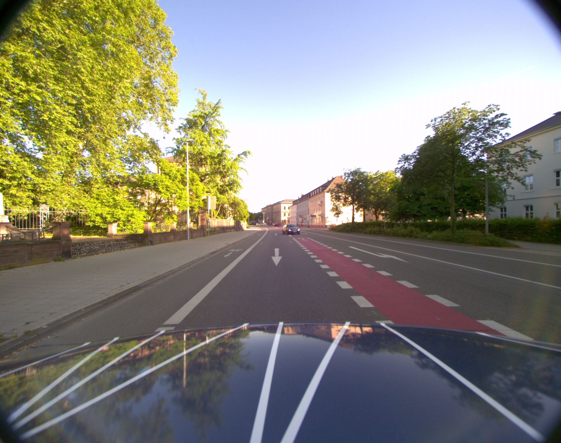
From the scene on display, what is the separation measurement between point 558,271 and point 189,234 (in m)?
20.8

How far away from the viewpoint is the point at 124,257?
9.00 metres

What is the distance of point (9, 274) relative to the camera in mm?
6003

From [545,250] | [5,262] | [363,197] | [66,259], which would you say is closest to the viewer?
[5,262]

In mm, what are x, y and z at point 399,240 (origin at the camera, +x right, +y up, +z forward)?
(10529, -1519, 17567)

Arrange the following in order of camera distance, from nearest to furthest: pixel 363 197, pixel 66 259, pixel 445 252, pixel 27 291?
pixel 27 291 → pixel 66 259 → pixel 445 252 → pixel 363 197

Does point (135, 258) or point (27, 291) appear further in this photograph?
point (135, 258)

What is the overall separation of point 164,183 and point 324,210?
5106 centimetres

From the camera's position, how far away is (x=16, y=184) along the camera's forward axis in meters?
14.7

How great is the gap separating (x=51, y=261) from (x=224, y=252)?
6.60 metres

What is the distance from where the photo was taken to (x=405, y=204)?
27.4 m

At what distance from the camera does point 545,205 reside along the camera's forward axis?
25.4 m

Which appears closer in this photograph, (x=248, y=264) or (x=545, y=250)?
(x=248, y=264)

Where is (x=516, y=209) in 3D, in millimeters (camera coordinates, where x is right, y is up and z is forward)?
(33815, 2007, 28299)

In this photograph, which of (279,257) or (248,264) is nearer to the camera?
(248,264)

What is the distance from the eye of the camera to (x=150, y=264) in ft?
25.2

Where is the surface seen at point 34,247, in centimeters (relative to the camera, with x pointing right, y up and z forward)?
(-830, -79, 661)

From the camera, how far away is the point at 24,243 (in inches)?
298

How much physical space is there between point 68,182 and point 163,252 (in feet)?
77.5

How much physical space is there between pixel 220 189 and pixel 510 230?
32.0 m

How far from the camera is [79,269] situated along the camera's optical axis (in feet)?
22.1

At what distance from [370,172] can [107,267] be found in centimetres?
4956

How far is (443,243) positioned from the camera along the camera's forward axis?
579 inches
